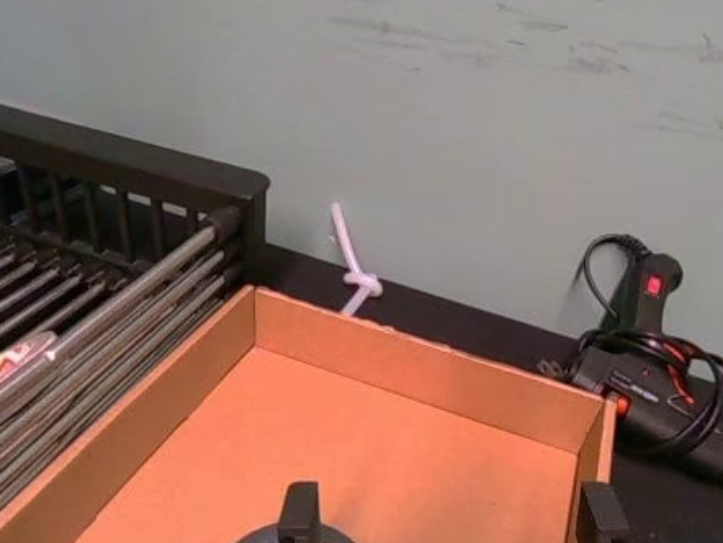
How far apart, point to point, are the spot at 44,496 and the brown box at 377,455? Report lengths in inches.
5.5
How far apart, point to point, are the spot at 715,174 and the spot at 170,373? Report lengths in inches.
11.6
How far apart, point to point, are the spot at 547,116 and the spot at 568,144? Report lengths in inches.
0.8
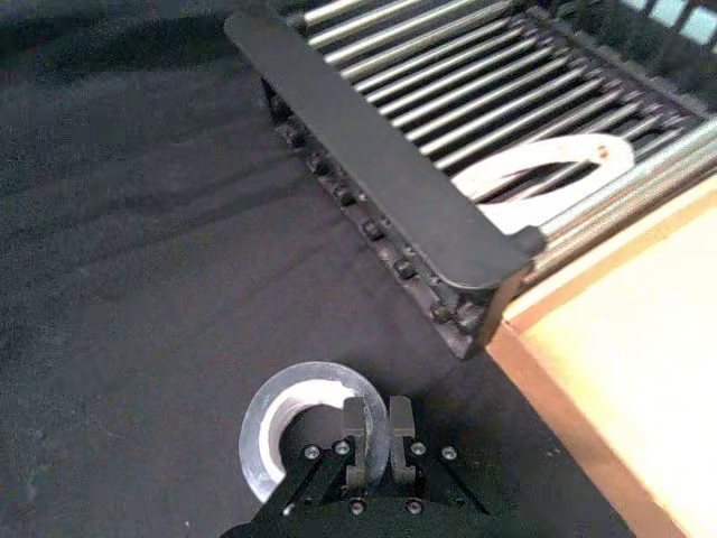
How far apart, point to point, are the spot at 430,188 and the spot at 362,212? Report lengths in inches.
3.9
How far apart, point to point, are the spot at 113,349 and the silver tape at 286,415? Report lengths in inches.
4.5
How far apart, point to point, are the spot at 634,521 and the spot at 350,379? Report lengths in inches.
5.0
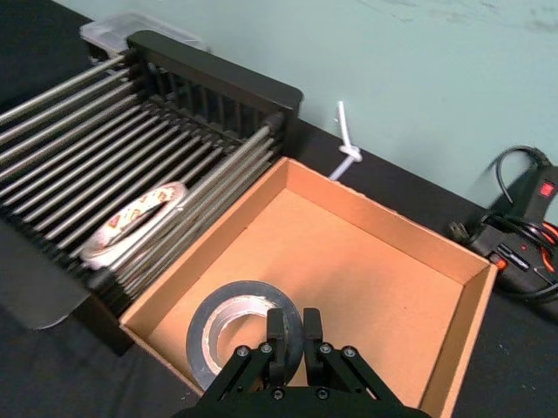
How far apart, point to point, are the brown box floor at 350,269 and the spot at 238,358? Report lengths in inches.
6.7
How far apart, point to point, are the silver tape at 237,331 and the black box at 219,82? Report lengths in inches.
8.9
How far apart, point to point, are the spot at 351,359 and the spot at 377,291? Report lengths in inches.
5.7
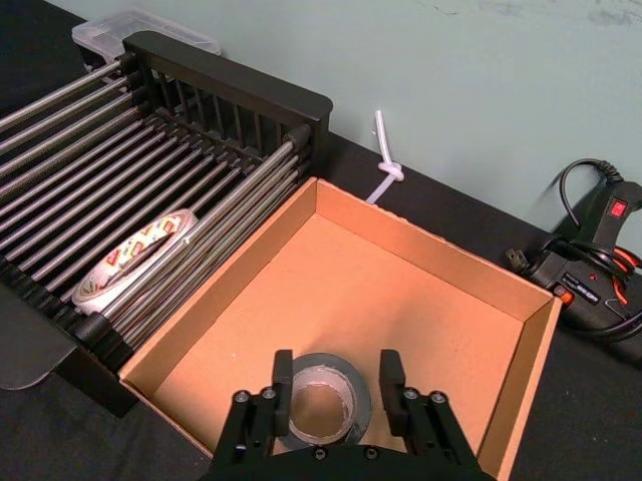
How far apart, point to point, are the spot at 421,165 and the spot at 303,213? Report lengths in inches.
5.5
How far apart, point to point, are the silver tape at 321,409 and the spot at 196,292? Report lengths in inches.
4.3
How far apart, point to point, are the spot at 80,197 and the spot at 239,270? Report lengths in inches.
6.9
